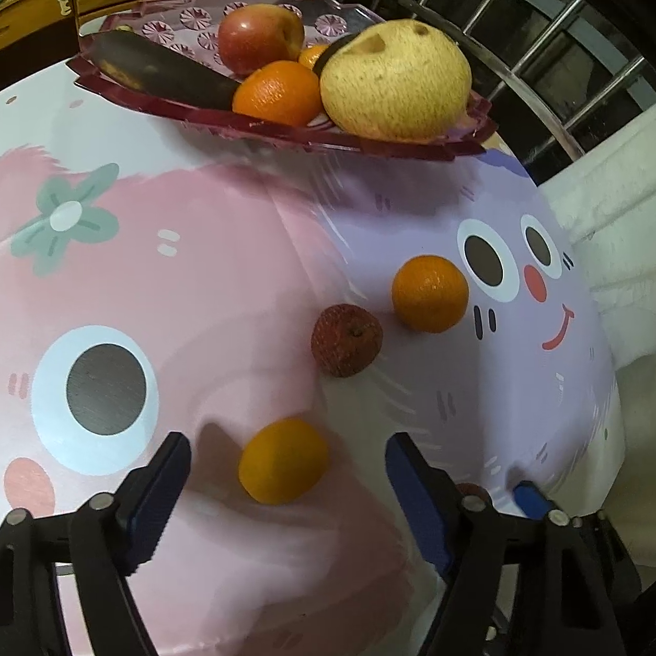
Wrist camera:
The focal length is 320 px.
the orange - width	4 centimetres
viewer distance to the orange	11 centimetres
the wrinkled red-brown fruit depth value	13 centimetres
